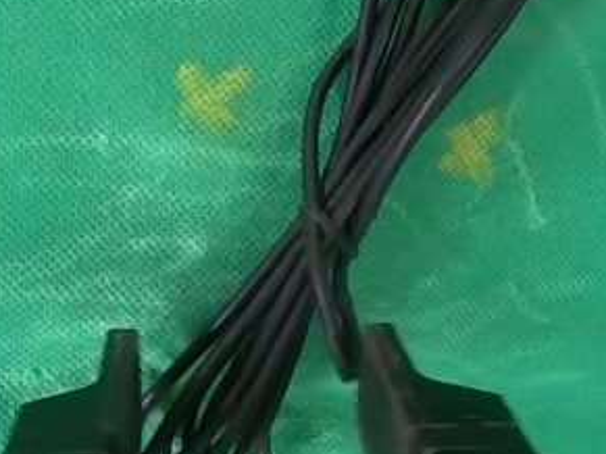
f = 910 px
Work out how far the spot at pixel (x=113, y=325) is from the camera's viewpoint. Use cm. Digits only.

16.9

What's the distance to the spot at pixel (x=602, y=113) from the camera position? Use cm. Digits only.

20.1

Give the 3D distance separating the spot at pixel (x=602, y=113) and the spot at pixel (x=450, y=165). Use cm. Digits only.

3.6

